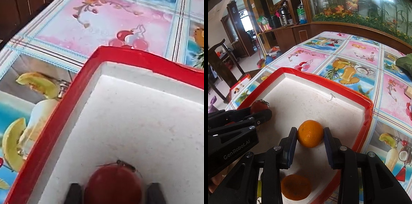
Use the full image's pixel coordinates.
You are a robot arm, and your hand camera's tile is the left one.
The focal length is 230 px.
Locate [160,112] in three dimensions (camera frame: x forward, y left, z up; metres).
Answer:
(0.166, -0.043, -0.007)

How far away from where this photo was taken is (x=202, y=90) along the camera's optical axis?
165mm

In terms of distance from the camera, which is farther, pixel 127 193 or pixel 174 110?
pixel 174 110

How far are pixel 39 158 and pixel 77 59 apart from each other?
0.338 feet

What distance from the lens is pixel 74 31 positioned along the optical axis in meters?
0.220

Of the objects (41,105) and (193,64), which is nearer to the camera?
(41,105)

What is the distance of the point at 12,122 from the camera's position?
153 millimetres

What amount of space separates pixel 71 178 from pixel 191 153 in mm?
83

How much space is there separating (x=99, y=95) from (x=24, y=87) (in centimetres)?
6.0

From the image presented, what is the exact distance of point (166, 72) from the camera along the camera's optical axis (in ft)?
0.544

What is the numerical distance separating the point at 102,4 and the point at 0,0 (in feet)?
3.990

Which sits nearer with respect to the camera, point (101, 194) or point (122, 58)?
point (101, 194)

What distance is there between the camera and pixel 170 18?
10.21 inches

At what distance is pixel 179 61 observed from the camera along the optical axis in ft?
0.682

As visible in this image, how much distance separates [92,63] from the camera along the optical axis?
162 mm

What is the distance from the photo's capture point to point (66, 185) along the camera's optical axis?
13.0 centimetres

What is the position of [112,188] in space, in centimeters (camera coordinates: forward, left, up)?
(9.6, -0.5, -3.8)

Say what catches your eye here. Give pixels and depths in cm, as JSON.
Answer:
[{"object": "tomato", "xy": [112, 195], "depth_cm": 9.5}, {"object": "tray", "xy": [192, 80], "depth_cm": 16.3}]
